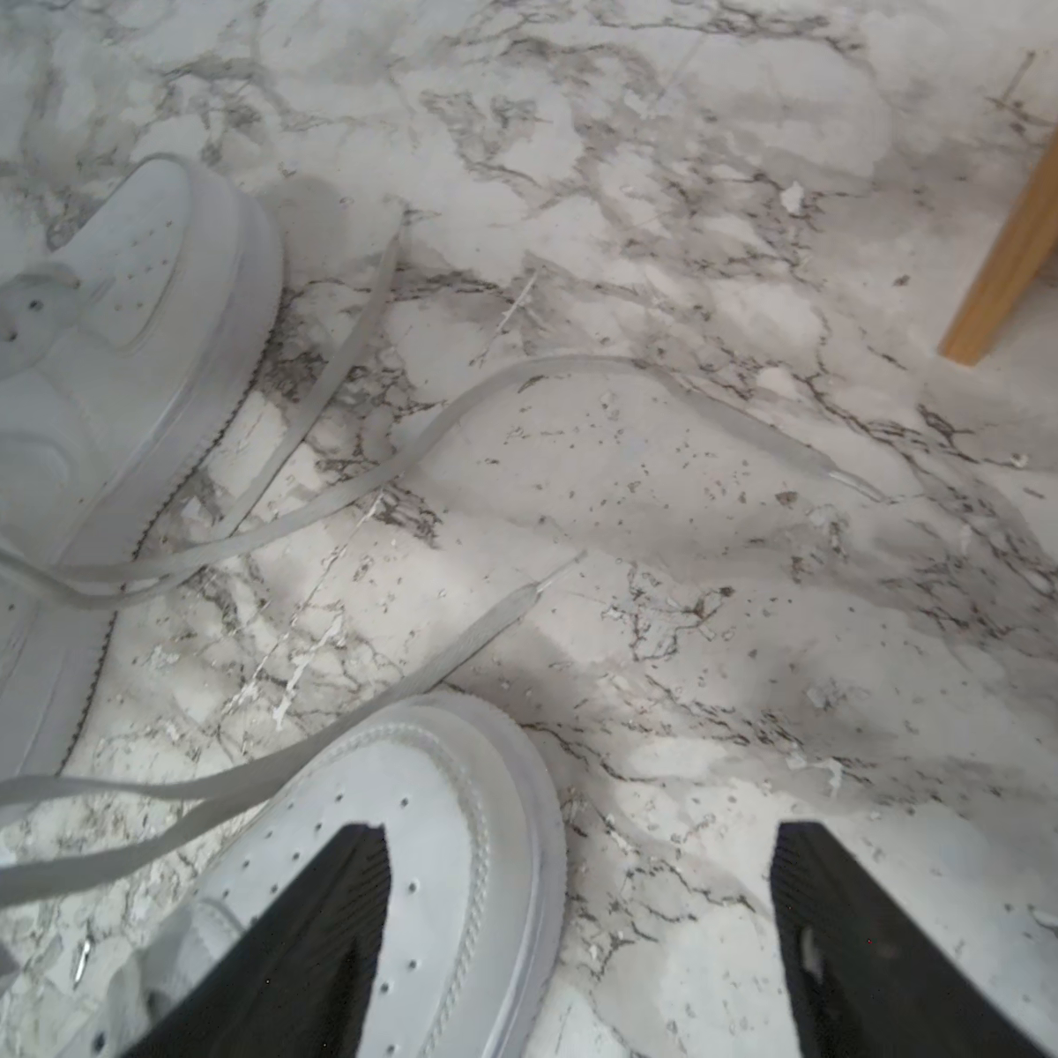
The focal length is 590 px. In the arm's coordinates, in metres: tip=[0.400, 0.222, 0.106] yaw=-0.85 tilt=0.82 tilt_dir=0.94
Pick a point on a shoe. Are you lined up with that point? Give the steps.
Shoe: at (45, 413)
Spot straight below the gripper: (636, 806)
Error right in the image ≈ -0.197 m
Error up in the image ≈ 0.117 m
Image right, in the arm's axes = (cos(yaw), sin(yaw)) = (cos(-0.85), sin(-0.85)) = (0.660, -0.751)
Image up, in the arm's axes = (-sin(yaw), cos(yaw)) = (0.751, 0.660)
Move = error right × image right + error up × image up = -0.197 × (0.660, -0.751) + 0.117 × (0.751, 0.660) = (-0.042, 0.225) m
Goal = tip + move = (0.400, 0.222) + (-0.042, 0.225) = (0.358, 0.447) m
Distance to move = √((-0.042)² + 0.225²) = 0.229 m
Lined up (within 0.02 m)? 0.229 ≥ 0.02, so no
